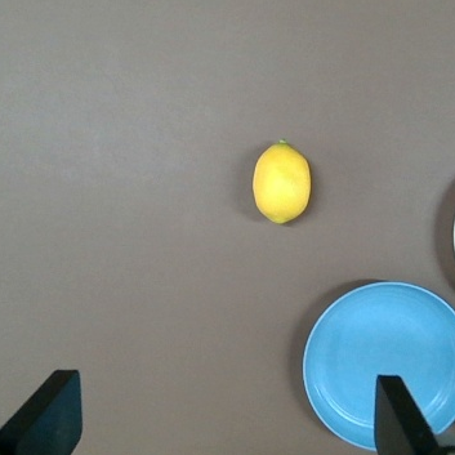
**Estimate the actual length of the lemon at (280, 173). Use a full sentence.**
From one end to the other, the lemon at (280, 173) is roughly 3.5 inches.

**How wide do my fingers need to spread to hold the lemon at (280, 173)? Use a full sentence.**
The true width of the lemon at (280, 173) is 2.4 inches.

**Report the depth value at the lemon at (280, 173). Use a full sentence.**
The distance from the camera to the lemon at (280, 173) is 20.6 inches.

